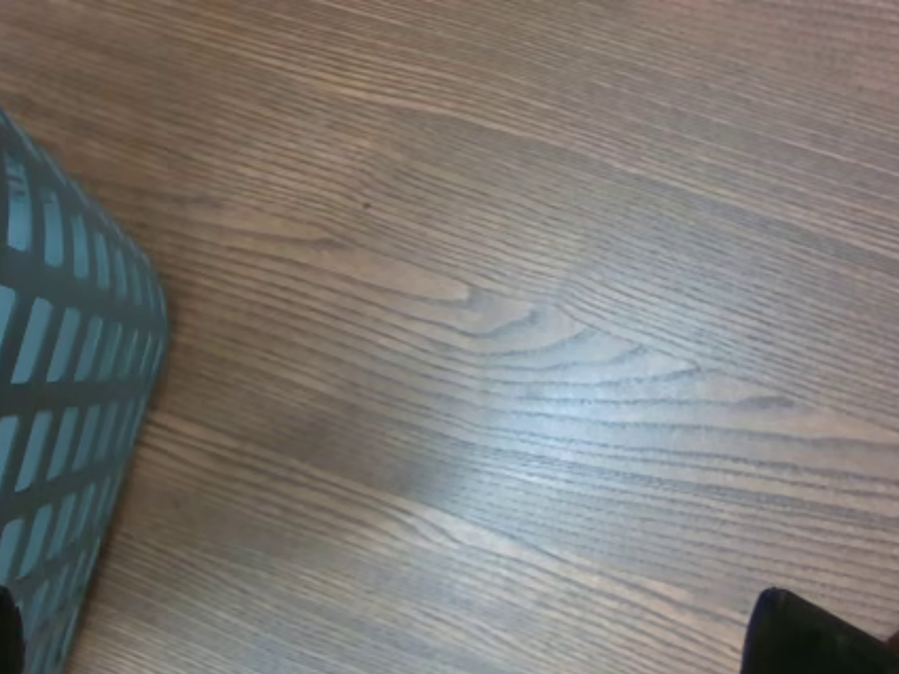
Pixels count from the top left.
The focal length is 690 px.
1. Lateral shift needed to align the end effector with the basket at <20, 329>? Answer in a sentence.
For the fingers to line up with the basket at <20, 329>, the hand should shift 10.0cm left.
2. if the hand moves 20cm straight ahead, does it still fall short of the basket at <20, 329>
No.
